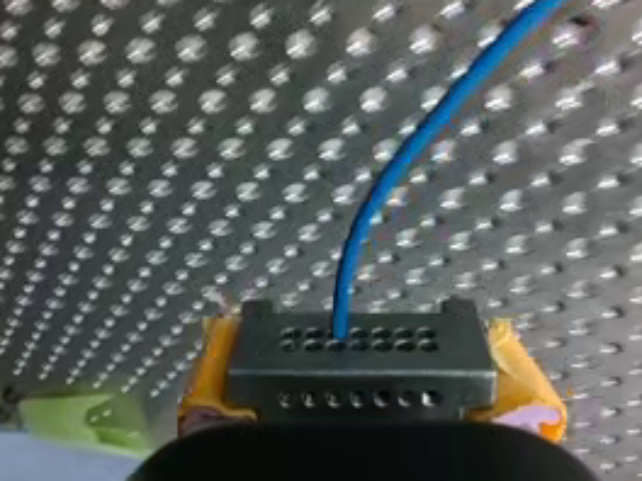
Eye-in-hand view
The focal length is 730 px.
The estimated distance from the perforated table at (69, 112) to the surface at (3, 149) is 48 mm.
The z-distance from the camera to the perforated table at (69, 112) is 282 mm.
Given the surface at (519, 100) and the surface at (76, 321), the farther one from the lens is the surface at (76, 321).
From the lens, the surface at (3, 149) is about 311 mm away.
